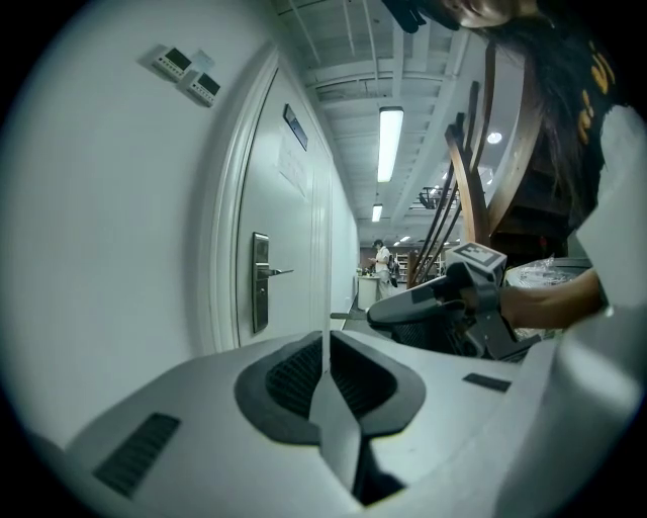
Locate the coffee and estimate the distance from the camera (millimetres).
Not found

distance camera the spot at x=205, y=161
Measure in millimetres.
Roughly 271 millimeters

